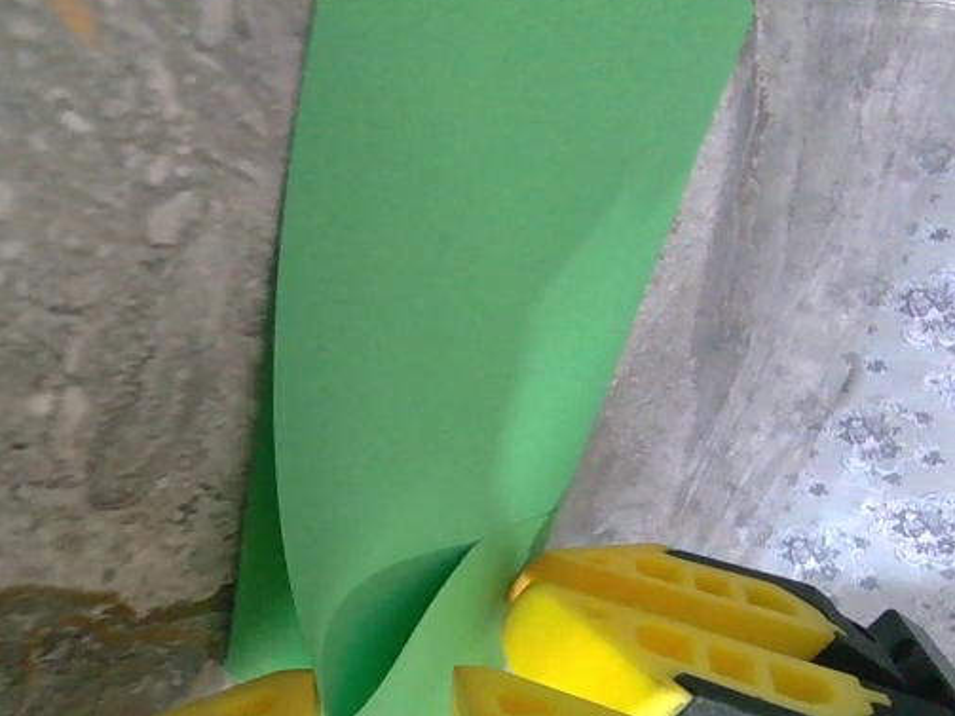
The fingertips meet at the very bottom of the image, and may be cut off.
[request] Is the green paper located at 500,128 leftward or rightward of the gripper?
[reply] right
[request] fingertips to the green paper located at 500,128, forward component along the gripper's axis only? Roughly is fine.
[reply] 4 centimeters
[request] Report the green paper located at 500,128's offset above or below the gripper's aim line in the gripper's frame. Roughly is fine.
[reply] up: 7 centimeters
